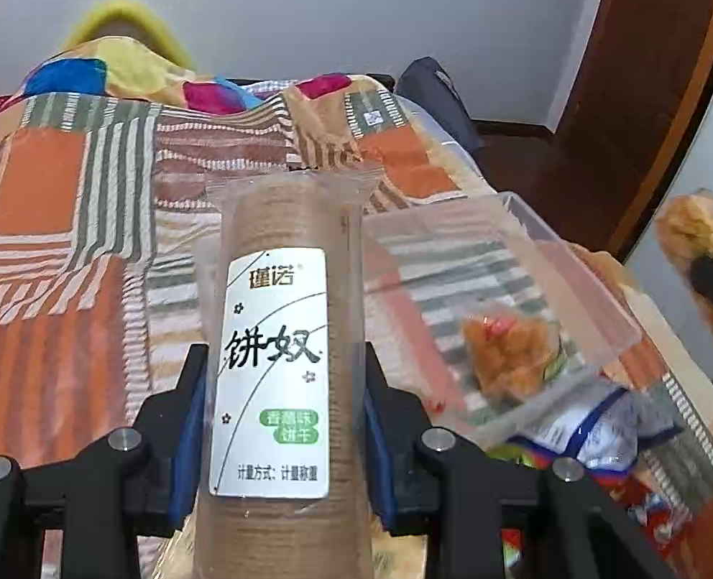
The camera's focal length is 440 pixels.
If I drew a straight line from the patchwork quilt @ 32,225 to the surface at 199,104, how long would it be? Give it in mm. about 364 mm
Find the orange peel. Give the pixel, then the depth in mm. I can't see the orange peel here.
Give me the depth of the surface at 333,468. Give it in mm. about 87 mm
Could you check if the surface at 403,522 is closer to the camera than 140 mm? True or false? true
